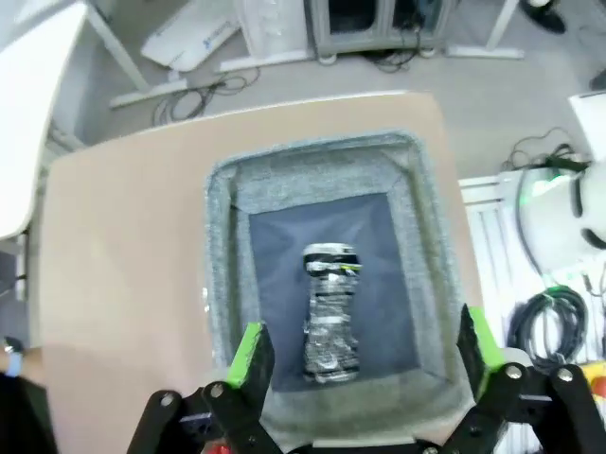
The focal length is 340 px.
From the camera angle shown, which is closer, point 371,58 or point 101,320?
point 101,320

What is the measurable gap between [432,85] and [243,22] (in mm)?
890

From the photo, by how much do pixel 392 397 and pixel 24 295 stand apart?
176.9 cm

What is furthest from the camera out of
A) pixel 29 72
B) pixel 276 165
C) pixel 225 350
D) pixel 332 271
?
pixel 29 72

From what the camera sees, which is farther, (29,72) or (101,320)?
(29,72)

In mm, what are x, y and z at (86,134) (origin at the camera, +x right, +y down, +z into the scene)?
(-1158, -521, 1536)

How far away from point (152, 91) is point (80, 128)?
490mm

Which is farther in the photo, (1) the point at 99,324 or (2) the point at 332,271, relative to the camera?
(1) the point at 99,324

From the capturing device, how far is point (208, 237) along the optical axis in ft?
1.02

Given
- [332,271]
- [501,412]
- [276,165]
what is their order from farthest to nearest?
[276,165]
[332,271]
[501,412]

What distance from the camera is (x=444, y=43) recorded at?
1.33m

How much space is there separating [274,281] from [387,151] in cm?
18.5

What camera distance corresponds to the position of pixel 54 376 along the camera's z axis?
0.36m

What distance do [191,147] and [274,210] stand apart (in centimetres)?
15.1

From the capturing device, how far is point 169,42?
5.060 ft

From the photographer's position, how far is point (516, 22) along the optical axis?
1.49 metres

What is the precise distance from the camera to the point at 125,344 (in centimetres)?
36.8

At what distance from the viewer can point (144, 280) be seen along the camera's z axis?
15.25 inches

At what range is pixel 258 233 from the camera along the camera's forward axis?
0.38m

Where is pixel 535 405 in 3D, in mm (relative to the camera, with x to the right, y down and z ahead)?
(73, 54, 80)

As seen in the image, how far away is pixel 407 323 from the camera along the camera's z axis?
1.137ft

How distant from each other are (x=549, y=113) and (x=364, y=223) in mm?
1612

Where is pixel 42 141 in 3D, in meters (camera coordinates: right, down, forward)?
(-0.474, -0.165, 0.481)
